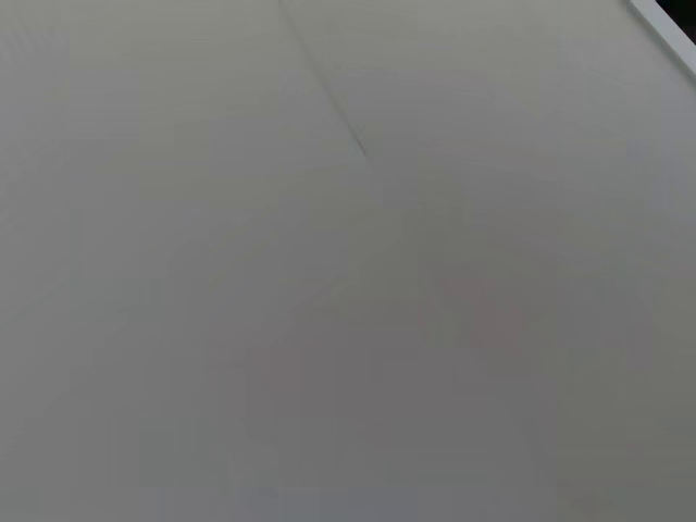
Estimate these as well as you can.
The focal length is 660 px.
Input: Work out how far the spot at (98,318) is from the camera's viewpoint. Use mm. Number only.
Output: 523
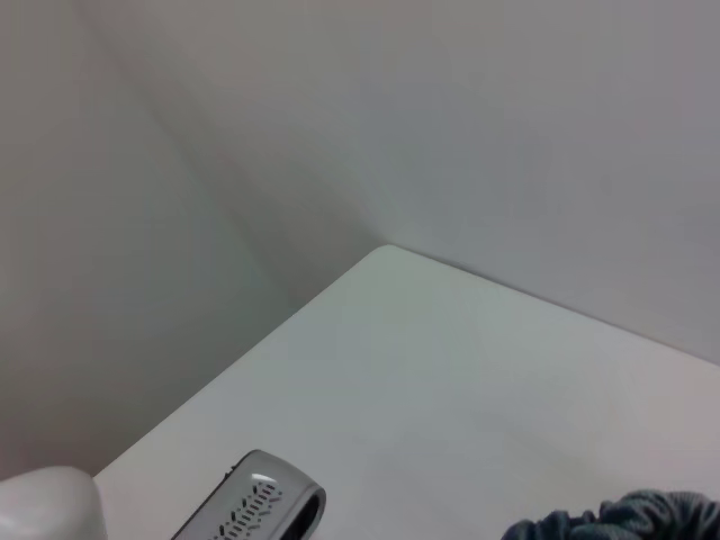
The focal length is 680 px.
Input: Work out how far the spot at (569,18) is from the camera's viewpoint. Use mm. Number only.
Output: 421
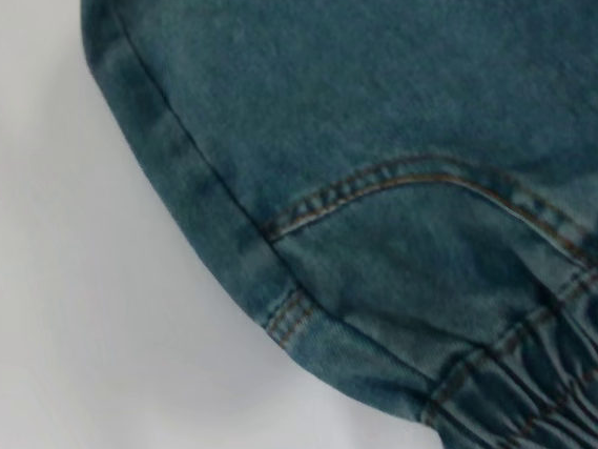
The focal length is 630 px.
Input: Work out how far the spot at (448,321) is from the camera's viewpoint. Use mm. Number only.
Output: 227
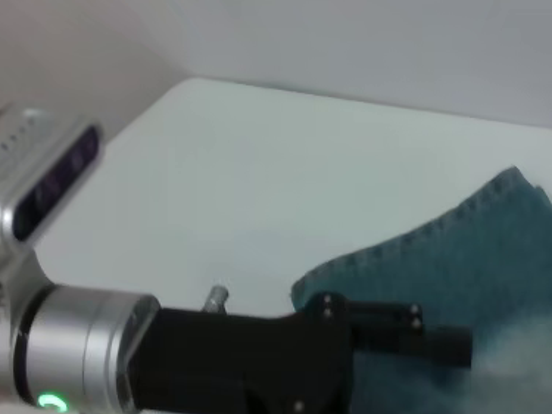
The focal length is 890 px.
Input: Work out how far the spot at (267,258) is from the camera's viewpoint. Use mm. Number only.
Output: 685
